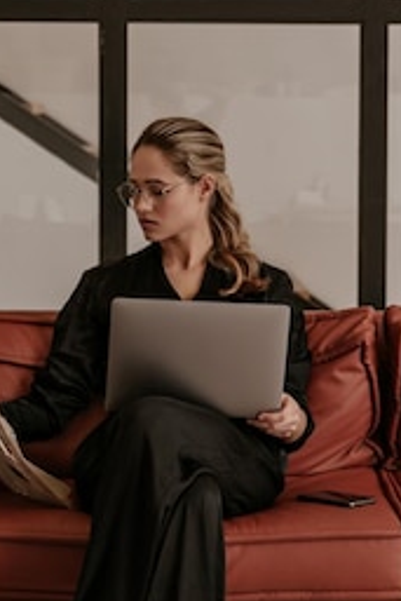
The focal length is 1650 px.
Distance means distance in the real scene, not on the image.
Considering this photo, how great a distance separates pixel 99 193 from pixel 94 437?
4.37 ft

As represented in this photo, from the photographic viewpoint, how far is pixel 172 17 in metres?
4.31

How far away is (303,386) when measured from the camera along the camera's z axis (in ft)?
11.2

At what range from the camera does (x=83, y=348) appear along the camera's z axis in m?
3.47

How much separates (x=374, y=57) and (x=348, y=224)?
0.44 meters

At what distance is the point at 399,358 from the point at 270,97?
103cm

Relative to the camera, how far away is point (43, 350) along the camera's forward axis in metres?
3.59

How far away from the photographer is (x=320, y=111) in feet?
14.2

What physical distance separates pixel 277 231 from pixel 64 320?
1026mm

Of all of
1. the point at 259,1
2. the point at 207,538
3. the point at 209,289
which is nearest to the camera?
the point at 207,538

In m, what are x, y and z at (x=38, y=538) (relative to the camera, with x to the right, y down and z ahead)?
(-0.29, 0.43, 3.02)

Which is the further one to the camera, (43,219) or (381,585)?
(43,219)

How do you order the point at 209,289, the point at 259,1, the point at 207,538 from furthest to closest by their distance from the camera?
the point at 259,1
the point at 209,289
the point at 207,538

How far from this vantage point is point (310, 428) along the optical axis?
3343 mm

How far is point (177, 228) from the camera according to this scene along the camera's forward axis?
3384 mm

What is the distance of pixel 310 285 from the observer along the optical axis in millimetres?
4385

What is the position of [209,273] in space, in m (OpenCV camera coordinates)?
(0.02, -0.06, 3.46)

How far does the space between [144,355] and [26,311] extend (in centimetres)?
91

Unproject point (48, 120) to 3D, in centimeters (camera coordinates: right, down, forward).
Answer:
(-40, -47, 434)

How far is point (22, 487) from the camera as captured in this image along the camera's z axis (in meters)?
3.22

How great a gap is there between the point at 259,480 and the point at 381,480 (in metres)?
0.39

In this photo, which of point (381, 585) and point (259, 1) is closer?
point (381, 585)

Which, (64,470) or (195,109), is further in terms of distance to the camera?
(195,109)
